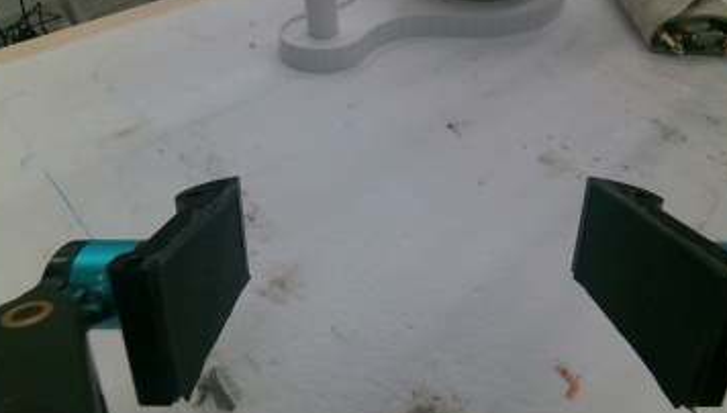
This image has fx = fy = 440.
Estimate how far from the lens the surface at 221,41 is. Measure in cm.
30.9 cm
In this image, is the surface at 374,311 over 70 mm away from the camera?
yes
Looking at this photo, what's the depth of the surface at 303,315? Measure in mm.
164 mm
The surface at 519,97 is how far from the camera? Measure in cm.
25.8 cm
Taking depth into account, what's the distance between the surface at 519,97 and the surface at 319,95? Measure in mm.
118 mm
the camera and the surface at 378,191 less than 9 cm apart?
no
